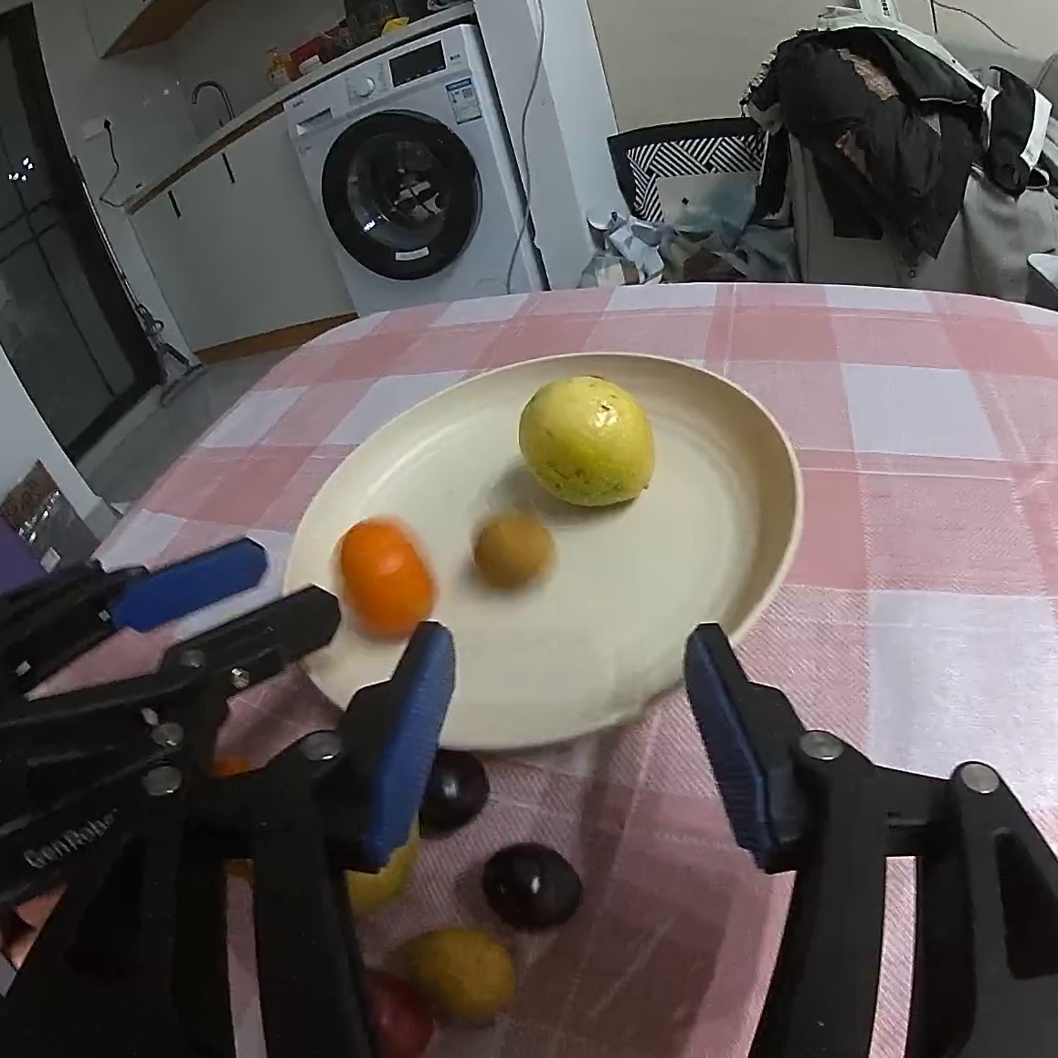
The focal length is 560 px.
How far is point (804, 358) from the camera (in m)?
0.268
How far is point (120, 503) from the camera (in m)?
1.390
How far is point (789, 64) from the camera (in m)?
0.692
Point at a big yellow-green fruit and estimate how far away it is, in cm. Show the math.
Location: (586, 437)
Endpoints: (519, 441), (653, 441)
Size in the image = 653 - 519 = 134 px
True size ~ 4.8 cm
Depth = focal length * true size / size in the image = 560 * 4.8 / 134 = 20.1 cm
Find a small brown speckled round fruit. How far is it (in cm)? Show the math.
Location: (514, 553)
Endpoints: (475, 563), (551, 536)
Size in the image = sqrt((551 - 475)**2 + (563 - 536)**2) = 81 px
True size ~ 2.8 cm
Depth = focal length * true size / size in the image = 560 * 2.8 / 81 = 19.4 cm
